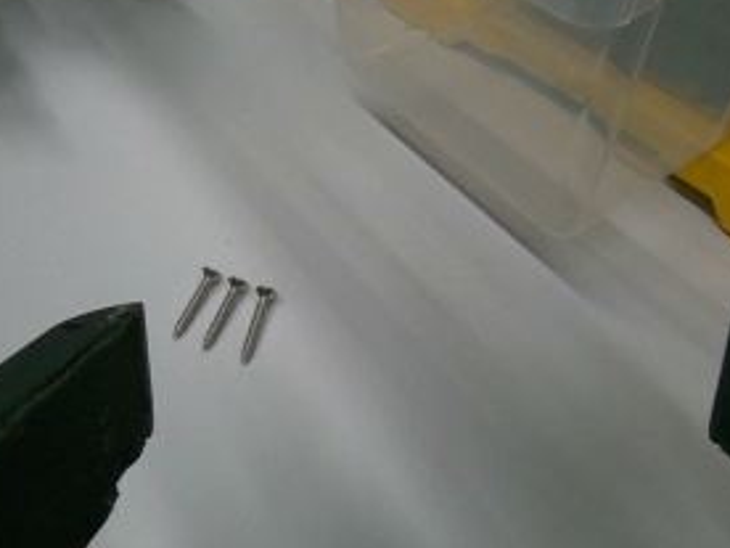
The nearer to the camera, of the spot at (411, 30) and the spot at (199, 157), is the spot at (411, 30).
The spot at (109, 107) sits 247 millimetres from the camera.
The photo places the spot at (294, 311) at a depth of 180 millimetres.
